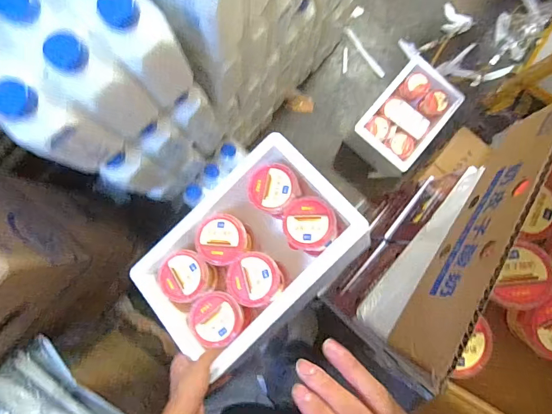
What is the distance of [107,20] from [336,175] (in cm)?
109.5

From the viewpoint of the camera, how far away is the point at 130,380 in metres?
1.048

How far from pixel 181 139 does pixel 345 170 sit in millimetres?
840

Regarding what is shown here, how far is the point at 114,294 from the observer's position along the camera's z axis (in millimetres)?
1291

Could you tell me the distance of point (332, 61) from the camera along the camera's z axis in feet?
4.700

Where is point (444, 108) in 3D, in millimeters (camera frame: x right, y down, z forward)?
(575, -337, 1280)

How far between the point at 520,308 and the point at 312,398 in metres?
0.328

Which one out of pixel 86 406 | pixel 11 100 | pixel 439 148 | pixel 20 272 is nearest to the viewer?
pixel 11 100

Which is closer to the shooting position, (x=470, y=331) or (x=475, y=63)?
(x=470, y=331)

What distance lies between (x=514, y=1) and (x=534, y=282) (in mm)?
1454

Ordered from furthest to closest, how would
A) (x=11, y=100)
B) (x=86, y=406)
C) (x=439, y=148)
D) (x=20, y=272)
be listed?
(x=439, y=148), (x=86, y=406), (x=20, y=272), (x=11, y=100)

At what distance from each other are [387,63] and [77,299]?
1.353 m

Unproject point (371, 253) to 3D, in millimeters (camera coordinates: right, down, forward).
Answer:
(235, 113, 925)

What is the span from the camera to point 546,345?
46.2cm

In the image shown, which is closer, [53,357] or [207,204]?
[207,204]

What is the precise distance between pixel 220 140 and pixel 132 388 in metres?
0.704

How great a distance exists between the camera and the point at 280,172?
2.103 feet

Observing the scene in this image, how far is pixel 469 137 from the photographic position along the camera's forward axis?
49.82 inches

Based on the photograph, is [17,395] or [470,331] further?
[17,395]

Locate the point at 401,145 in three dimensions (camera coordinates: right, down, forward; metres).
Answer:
(0.421, -0.208, 1.263)

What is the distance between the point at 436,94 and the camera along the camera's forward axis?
1.274 metres

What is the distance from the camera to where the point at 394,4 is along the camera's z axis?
4.829ft

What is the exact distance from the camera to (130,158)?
615 millimetres
